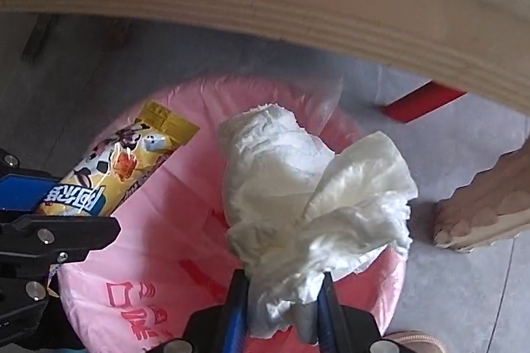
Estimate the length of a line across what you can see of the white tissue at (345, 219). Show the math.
Real size ≈ 5.5 cm
Endpoints: (229, 229), (409, 214)
Size in pixels = √((409 − 229)² + (229 − 214)²) = 181 px
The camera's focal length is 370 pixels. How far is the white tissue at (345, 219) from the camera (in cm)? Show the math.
Depth = focal length × real size / size in pixels = 370 × 5.5 / 181 = 11.2 cm
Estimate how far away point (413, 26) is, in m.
0.154
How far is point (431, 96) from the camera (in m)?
0.475
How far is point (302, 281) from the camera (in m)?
0.097
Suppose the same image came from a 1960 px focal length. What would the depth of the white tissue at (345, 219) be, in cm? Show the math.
Depth = focal length × real size / size in pixels = 1960 × 5.5 / 181 = 59.6 cm
